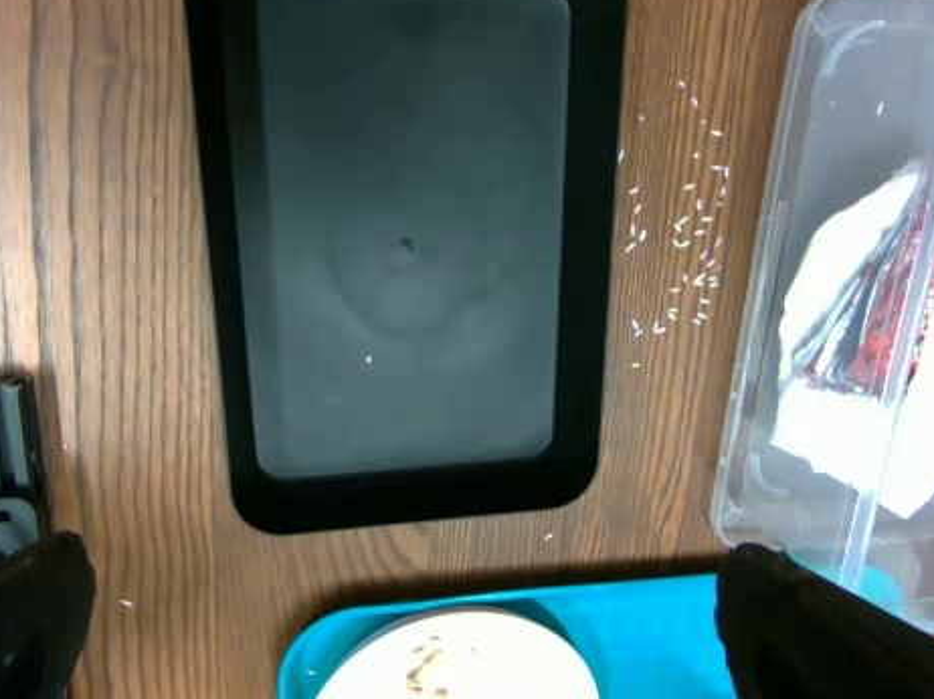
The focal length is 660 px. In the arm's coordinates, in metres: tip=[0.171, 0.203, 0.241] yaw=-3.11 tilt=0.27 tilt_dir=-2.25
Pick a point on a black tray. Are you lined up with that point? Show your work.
Black tray: at (409, 93)
Going straight down, the gripper lands at: (319, 282)
Offset right in the image ≈ 0.044 m
Offset up in the image ≈ 0.092 m
Image right, in the arm's axes = (cos(yaw), sin(yaw)) = (cos(-3.11), sin(-3.11)) = (-1.000, -0.032)
Image up, in the arm's axes = (-sin(yaw), cos(yaw)) = (0.032, -1.000)
Move = offset right * image right + offset up * image up = 0.044 * (-1.000, -0.032) + 0.092 * (0.032, -1.000) = (-0.041, -0.093) m
Target = tip + move = (0.171, 0.203) + (-0.041, -0.093) = (0.130, 0.110) m
Distance to move = sqrt((-0.041)^2 + (-0.093)^2) = 0.102 m
Lined up (within 0.02 m)? 0.102 >= 0.02, so no
